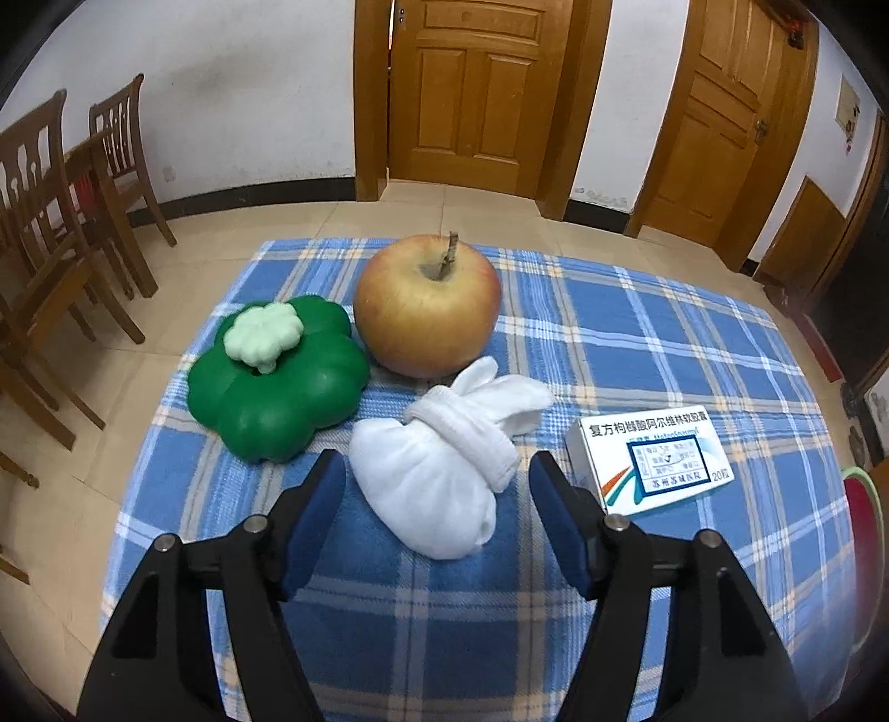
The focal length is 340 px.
In a horizontally flipped copy of this photo, which side of the apple would the green flower-shaped toy be on: right or left?
Right

If the gripper drifted off the apple and ended up over the green flower-shaped toy, which way did it drift, left or right?
Left

To tow the medicine box at [650, 464] toward the nearer side edge of the picture, do you pull it right?
Yes

